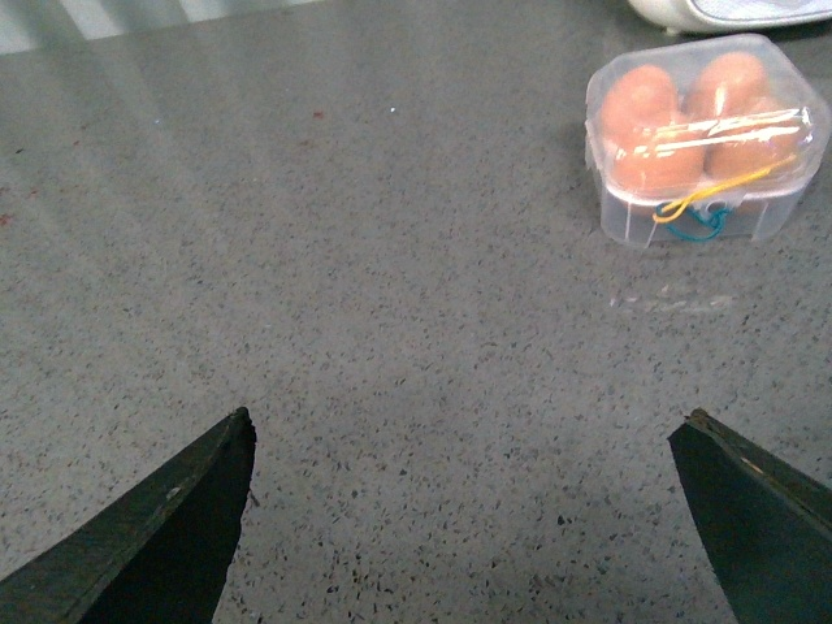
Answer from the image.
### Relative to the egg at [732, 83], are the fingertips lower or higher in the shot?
Lower

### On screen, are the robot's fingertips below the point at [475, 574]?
No

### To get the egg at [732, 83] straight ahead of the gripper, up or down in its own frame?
Up

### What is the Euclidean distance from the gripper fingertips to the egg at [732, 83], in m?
Around 0.268 meters

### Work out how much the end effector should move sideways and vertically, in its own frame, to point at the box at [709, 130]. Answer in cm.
Right by 13.0 centimeters and up by 2.5 centimeters

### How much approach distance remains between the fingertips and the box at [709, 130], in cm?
Around 17.7 centimeters

